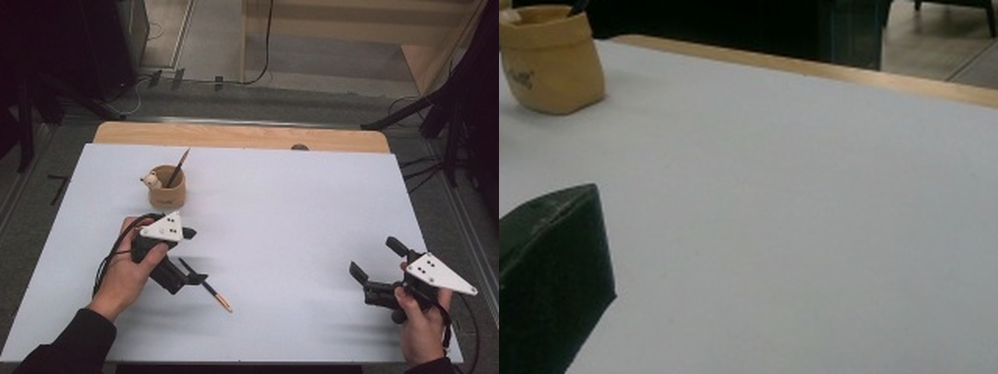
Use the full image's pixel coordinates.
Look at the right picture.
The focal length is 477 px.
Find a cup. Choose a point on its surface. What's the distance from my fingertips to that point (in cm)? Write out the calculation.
Where the fingertips would meet: pixel (848, 248), depth ≈ 11.2 cm
Cup: pixel (550, 57), depth ≈ 38.9 cm
Forward = object depth - fingertip depth = 38.9 - 11.2 = 27.7 cm
Right of the fingertips ≈ -22.3 cm
Down from the fingertips ≈ -13.7 cm
Distance = √(forward² + right² + down²) = √(27.7² + (-22.3)² + (-13.7)²) = 38.1 cm
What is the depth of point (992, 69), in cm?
262.7
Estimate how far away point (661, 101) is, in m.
0.438
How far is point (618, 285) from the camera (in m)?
0.234
